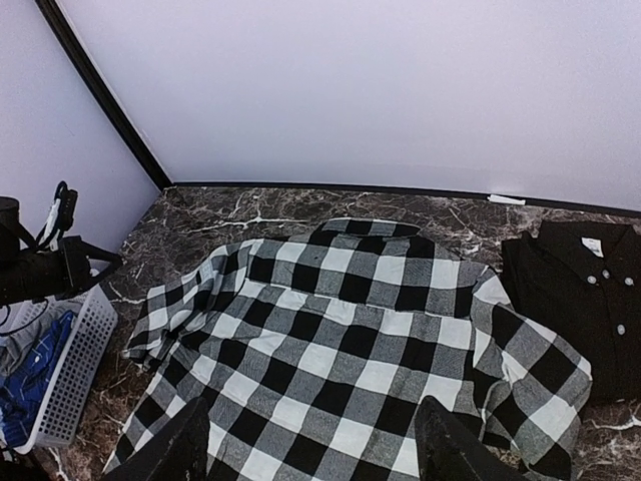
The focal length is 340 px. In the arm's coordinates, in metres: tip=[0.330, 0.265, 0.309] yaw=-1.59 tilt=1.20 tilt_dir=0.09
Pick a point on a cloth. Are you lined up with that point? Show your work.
Cloth: at (314, 338)
Where the gripper would land if lowered straight down: (390, 471)
Offset right in the image ≈ -0.080 m
Offset up in the image ≈ 0.175 m
Image right, in the arm's axes = (cos(yaw), sin(yaw)) = (cos(-1.59), sin(-1.59)) = (-0.019, -1.000)
Image up, in the arm's axes = (-sin(yaw), cos(yaw)) = (1.000, -0.019)
Move = offset right × image right + offset up × image up = -0.080 × (-0.019, -1.000) + 0.175 × (1.000, -0.019) = (0.177, 0.077) m
Goal = tip + move = (0.330, 0.265) + (0.177, 0.077) = (0.507, 0.342) m
Length of the move = √(0.177² + 0.077²) = 0.193 m
Lined up (within 0.02 m)? 0.193 ≥ 0.02, so no
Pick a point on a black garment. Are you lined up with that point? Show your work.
Black garment: at (575, 285)
Where the gripper would land if lowered straight down: (390, 471)
Offset right in the image ≈ 0.254 m
Offset up in the image ≈ 0.156 m
Image right, in the arm's axes = (cos(yaw), sin(yaw)) = (cos(-1.59), sin(-1.59)) = (-0.019, -1.000)
Image up, in the arm's axes = (-sin(yaw), cos(yaw)) = (1.000, -0.019)
Move = offset right × image right + offset up × image up = 0.254 × (-0.019, -1.000) + 0.156 × (1.000, -0.019) = (0.151, -0.257) m
Goal = tip + move = (0.330, 0.265) + (0.151, -0.257) = (0.481, 0.008) m
Length of the move = √(0.151² + (-0.257)²) = 0.298 m
Lined up (within 0.02 m)? 0.298 ≥ 0.02, so no
